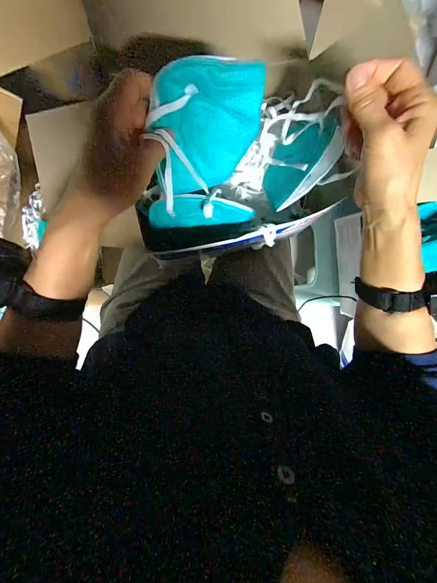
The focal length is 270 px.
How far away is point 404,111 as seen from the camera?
0.23 metres

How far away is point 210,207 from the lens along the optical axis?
0.992 feet

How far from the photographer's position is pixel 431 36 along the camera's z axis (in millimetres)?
818

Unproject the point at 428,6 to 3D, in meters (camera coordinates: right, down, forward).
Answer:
(0.623, -0.847, 0.791)

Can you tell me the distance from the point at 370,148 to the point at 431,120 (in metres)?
0.05

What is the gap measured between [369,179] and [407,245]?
0.08 metres

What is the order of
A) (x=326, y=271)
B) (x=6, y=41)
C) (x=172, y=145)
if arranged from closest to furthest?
(x=172, y=145), (x=6, y=41), (x=326, y=271)

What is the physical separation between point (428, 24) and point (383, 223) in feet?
3.40

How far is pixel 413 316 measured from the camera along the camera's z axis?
28.8 centimetres

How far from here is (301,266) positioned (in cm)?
101.8

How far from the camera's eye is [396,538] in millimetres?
277

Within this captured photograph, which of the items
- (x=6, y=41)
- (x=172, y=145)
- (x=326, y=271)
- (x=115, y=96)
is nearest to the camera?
(x=115, y=96)

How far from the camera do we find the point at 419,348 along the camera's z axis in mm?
299

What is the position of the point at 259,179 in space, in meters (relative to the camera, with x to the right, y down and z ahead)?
(0.060, -0.165, 0.394)

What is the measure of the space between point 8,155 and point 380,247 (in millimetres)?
614

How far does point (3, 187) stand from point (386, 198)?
2.030 ft

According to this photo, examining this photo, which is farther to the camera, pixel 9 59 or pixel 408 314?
pixel 9 59

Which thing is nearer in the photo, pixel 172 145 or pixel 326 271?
pixel 172 145

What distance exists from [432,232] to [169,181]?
0.61 meters

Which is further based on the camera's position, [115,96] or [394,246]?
[394,246]

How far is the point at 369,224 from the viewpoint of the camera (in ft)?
0.90

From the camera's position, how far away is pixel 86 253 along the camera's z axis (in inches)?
10.05

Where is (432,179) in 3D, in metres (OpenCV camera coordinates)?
(0.472, -0.247, 0.590)
